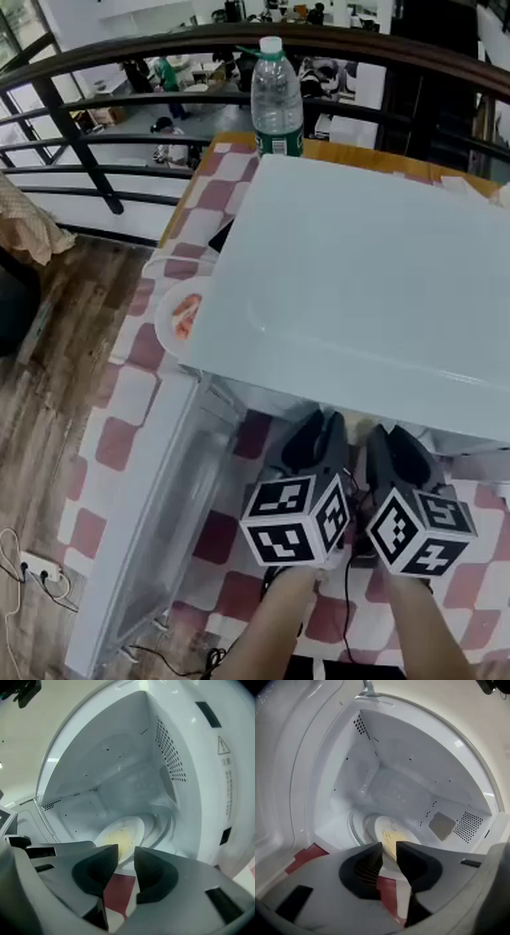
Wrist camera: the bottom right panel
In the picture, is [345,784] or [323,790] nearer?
[323,790]

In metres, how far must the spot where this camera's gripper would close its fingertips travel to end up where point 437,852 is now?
0.067

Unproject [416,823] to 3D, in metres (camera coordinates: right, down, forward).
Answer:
(0.163, 0.078, 0.336)

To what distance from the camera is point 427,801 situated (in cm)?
31.1

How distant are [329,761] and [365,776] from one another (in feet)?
0.629

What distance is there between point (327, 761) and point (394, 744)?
0.373 ft

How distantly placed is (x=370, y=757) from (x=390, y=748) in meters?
0.059

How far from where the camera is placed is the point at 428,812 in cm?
30.1

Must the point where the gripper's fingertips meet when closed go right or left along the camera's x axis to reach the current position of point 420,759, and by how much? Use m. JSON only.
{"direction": "right", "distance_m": 0.070}

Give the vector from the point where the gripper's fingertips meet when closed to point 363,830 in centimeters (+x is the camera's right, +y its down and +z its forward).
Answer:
(-5.5, -0.1, 4.9)

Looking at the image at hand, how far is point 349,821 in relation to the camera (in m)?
0.159

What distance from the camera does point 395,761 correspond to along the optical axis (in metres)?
0.212

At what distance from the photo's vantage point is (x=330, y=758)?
0.064 meters

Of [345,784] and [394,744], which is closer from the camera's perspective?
[394,744]

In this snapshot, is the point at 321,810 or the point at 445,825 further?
the point at 445,825

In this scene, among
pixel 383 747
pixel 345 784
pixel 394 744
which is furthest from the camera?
pixel 345 784

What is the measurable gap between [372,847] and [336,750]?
122 millimetres

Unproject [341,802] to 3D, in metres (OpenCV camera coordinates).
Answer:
(-0.101, -0.011, 0.172)

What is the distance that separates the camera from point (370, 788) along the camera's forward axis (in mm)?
316

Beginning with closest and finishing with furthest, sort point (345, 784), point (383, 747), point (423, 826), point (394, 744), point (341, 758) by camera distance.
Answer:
point (341, 758), point (394, 744), point (383, 747), point (345, 784), point (423, 826)

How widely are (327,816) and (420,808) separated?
34.1 cm

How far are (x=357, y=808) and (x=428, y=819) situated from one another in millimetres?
280

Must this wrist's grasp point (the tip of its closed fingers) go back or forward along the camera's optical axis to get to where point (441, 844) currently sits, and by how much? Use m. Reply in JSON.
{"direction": "forward", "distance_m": 0.056}

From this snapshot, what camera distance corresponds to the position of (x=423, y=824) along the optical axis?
0.301 metres

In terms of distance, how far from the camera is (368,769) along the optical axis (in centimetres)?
23.6

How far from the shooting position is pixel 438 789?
21.9 centimetres

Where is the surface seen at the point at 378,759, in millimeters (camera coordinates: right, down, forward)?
(-15, -152, 216)
